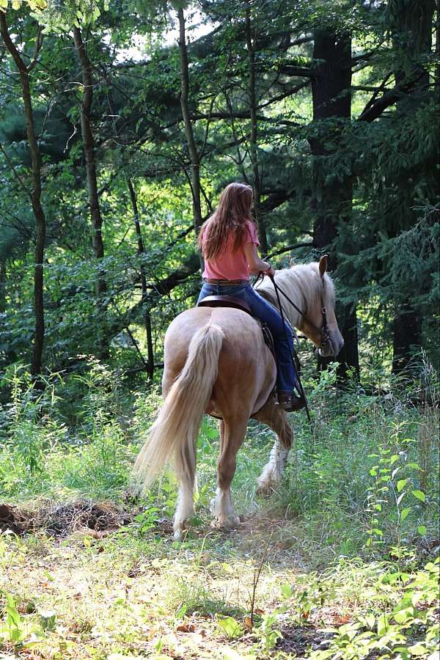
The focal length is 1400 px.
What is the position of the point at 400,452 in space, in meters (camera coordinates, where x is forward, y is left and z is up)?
(9.46, -1.22, -0.83)

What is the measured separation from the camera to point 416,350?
2044 cm

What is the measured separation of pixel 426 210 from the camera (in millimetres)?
20250

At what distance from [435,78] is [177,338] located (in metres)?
13.2

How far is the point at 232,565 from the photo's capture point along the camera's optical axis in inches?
352

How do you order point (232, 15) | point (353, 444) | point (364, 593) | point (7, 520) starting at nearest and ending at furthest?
point (364, 593) → point (7, 520) → point (353, 444) → point (232, 15)

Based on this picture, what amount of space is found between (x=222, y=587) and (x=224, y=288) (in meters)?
3.65

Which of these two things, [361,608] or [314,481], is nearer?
[361,608]

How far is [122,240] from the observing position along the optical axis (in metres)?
34.3

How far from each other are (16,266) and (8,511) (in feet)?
79.4

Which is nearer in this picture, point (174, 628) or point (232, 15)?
point (174, 628)

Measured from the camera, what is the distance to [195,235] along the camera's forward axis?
29078mm

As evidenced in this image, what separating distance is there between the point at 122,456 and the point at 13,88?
16569mm

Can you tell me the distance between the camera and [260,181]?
27.3 metres

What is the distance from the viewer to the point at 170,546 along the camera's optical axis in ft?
32.2

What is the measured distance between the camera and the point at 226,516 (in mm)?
10727

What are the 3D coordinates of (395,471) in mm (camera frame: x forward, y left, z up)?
(7914, -993, -798)

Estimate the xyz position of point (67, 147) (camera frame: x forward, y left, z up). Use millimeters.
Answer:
(28766, 3141, 3759)

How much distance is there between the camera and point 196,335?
9.99 m

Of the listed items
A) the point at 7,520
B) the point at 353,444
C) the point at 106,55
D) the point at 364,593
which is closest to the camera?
the point at 364,593

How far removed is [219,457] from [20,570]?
258cm

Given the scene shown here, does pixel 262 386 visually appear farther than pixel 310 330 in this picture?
No

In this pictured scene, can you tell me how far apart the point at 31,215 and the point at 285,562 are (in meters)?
24.1
